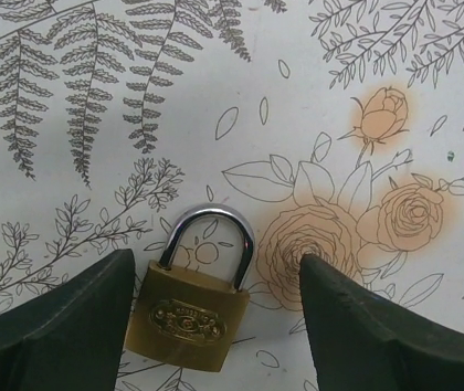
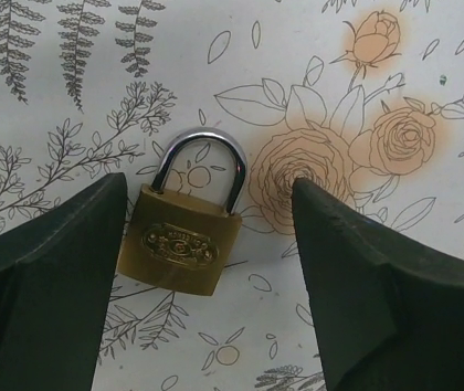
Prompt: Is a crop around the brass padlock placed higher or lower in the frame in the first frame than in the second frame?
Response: lower

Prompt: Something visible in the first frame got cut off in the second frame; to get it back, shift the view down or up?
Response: up

